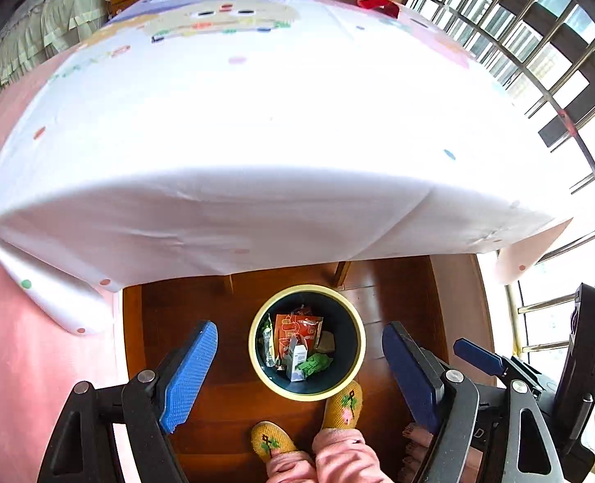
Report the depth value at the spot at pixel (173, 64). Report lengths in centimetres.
14.3 cm.

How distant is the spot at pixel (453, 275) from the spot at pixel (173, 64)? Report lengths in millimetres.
890 mm.

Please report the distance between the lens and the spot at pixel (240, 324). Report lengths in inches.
29.0 in.

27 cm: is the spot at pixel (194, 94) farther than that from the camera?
No.

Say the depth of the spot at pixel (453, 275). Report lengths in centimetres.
73.0 cm.

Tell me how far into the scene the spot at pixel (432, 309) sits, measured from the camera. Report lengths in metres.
0.832 m.

